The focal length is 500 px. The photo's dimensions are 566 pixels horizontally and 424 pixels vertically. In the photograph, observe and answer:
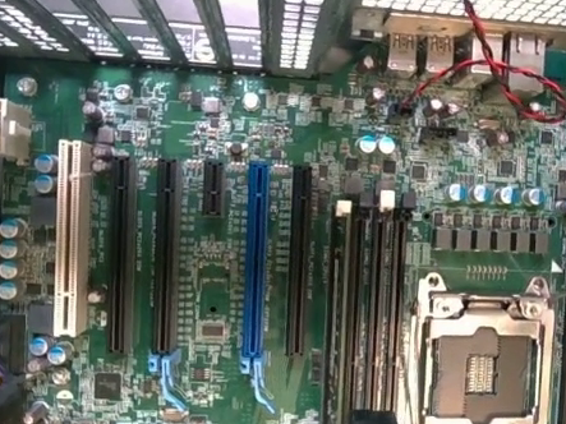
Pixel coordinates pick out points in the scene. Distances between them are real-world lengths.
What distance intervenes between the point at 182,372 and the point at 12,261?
0.091 metres

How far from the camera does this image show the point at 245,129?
24.5 cm

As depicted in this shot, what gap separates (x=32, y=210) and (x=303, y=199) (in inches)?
4.82

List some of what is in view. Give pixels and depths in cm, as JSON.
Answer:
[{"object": "socket", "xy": [482, 369], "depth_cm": 24.5}]

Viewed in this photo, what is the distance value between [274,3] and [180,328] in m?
0.153

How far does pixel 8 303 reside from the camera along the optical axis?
0.240 meters

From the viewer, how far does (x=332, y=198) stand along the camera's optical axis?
0.806 ft

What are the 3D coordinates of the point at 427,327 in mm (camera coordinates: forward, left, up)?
(243, -72, -58)

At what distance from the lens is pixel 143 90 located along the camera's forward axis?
244 mm

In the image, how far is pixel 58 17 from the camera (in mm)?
194

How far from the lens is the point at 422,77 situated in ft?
0.801

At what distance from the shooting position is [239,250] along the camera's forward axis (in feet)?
0.802

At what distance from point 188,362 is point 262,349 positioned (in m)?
0.036

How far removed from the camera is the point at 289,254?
0.243 metres

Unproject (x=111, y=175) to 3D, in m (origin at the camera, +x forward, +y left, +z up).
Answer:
(0.234, 0.076, 0.016)
